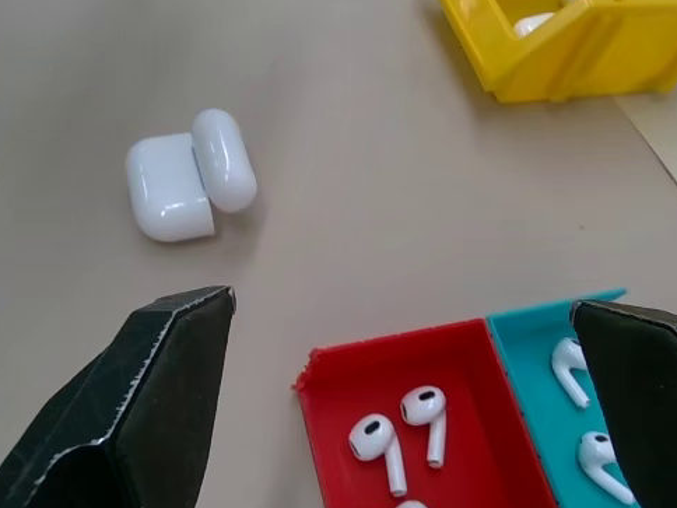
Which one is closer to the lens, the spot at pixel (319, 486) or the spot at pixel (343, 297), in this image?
the spot at pixel (319, 486)
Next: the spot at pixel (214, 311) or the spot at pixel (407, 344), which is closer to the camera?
the spot at pixel (214, 311)
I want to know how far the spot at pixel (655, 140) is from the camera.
about 32.6 cm
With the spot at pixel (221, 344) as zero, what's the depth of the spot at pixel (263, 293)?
about 13.5 cm
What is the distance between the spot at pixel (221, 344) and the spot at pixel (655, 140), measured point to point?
about 32.4 cm
